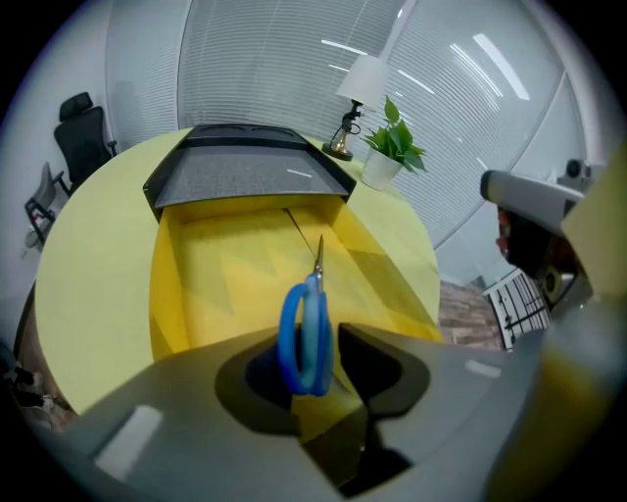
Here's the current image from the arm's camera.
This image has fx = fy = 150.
- distance between the tray floor @ (226, 285) and pixel (266, 200) (centimeters): 11.1
- direct distance pixel (355, 260)–pixel (269, 149) (centimeters): 21.4
- depth order the tray floor @ (226, 285) vs pixel (442, 319) - farther: pixel (442, 319)
- camera-to-pixel (355, 260) distance (centimeters): 18.3
